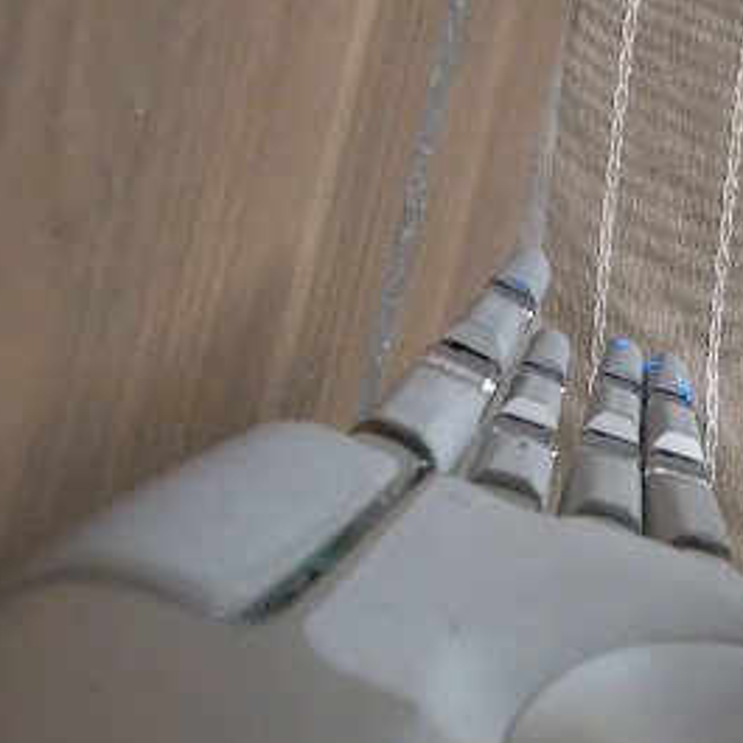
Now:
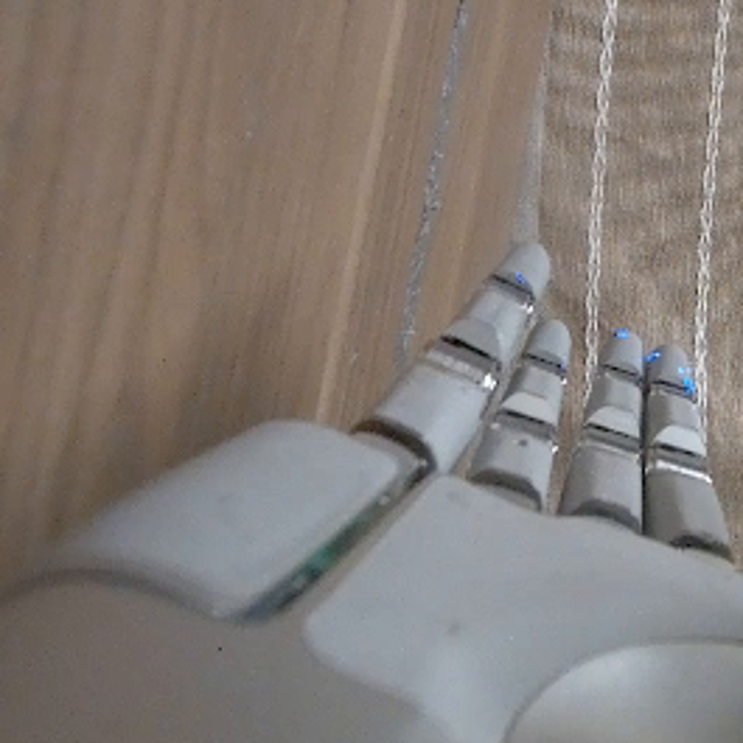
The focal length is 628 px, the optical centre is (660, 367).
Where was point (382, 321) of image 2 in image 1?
[347, 334]
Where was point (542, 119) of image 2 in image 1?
[555, 119]
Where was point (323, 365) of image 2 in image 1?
[262, 388]
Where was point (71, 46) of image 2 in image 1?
out of view
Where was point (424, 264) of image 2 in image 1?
[405, 271]
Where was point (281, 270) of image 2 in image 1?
[197, 278]
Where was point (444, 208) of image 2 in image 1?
[432, 210]
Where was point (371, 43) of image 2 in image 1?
[332, 14]
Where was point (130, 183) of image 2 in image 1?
out of view
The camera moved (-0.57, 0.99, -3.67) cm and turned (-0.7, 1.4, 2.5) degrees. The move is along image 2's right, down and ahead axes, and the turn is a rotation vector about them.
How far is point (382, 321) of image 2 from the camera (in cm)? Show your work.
In image 1: (347, 334)
Lens distortion: small
Without the rotation = (347, 334) rotated by (0.7, -1.4, -2.5) degrees = (326, 340)
Disparity in x = 326 − 382 = -56 px
Pixels from centre = 326 − 660 = -334 px
Depth = (focal length × move right − pixels from centre × move ahead) ÷ disparity = (628 × (-0.57) − (-334) × (-3.67)) ÷ (-56) = (-357.96 − 1225.78) ÷ (-56) = -1583.74 ÷ (-56) = 28.3 cm
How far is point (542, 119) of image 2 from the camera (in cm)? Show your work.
In image 1: (555, 119)
Lens distortion: small, but non-square pixels can throw off triangulation
Depth by eye ≈ 57.2 cm
